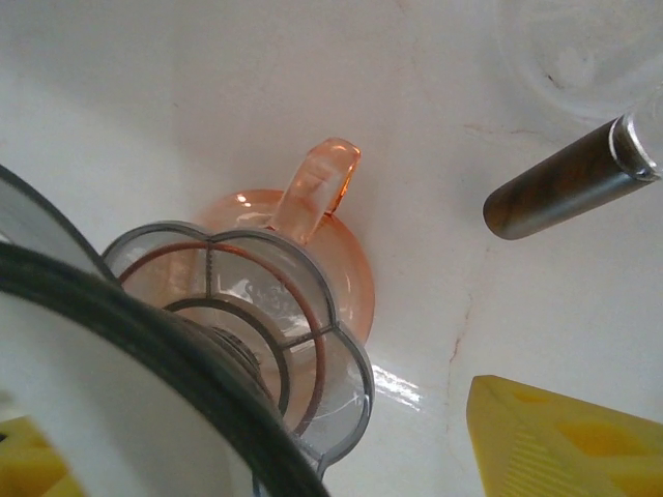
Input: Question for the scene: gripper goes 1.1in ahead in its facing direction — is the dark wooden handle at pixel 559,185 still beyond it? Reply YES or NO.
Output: YES.
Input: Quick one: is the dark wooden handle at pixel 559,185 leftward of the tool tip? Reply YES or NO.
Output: NO.
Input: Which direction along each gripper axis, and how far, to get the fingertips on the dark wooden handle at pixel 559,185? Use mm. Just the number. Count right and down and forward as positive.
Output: (70, -33, 53)
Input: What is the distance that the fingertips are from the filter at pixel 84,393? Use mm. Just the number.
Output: 62
